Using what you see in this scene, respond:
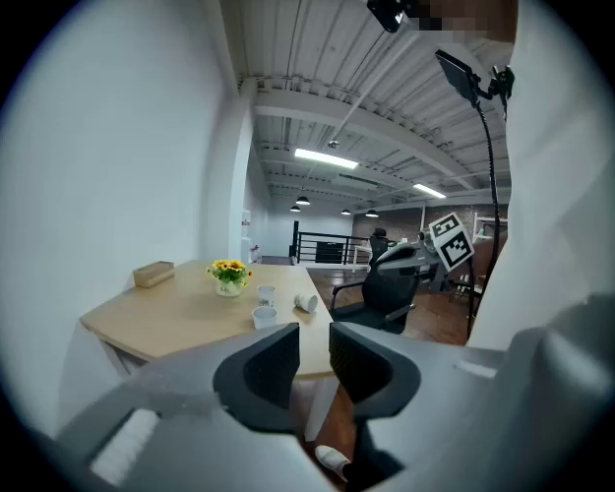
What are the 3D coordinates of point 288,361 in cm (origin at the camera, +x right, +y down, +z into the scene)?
(-1.3, 8.0, 8.7)

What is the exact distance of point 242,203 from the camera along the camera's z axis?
5.707ft

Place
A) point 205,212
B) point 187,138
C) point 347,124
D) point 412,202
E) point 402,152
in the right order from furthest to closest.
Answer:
point 412,202, point 402,152, point 347,124, point 205,212, point 187,138

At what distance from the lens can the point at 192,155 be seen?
0.91m

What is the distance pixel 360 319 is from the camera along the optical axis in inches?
40.67

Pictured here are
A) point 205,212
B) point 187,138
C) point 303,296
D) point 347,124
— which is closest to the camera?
point 303,296

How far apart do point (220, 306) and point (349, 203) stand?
462.9 cm

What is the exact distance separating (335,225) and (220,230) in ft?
11.82

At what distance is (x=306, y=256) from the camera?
159.33 inches

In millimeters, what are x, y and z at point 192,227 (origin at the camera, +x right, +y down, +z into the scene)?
(-997, -159, 1098)

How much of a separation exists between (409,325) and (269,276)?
203.4 centimetres

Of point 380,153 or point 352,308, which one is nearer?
point 352,308

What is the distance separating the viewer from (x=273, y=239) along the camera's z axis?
4.46 metres

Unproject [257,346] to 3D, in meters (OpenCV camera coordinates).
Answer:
(-0.027, 0.054, 0.069)

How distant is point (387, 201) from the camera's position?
439.0 centimetres

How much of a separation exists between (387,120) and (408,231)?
10.939 feet

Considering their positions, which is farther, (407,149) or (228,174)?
(407,149)

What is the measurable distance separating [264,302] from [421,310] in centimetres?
269.8

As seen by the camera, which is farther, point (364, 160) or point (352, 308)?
point (364, 160)

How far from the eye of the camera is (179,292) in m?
0.54

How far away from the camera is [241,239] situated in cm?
204.3

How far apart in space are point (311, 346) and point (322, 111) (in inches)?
84.26

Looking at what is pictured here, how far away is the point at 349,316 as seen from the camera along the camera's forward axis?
3.563ft
